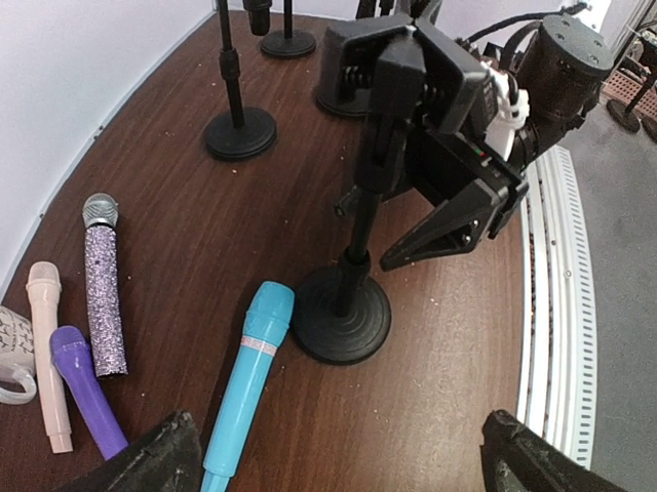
### On which side, left or right, of the fingers is the blue microphone at (x=270, y=312)?
Confirmed: left.

### Does the end effector need a leftward or rightward shift to align with the glittery purple microphone at (x=101, y=209)?
left

### How much further along its pointing direction must the tool tip go to reach the level of the glittery purple microphone at (x=101, y=209)?
That'd be 28.9 centimetres.

### At what distance from the camera does the blue microphone at (x=270, y=312) appear?
Somewhere near 32.9 centimetres.

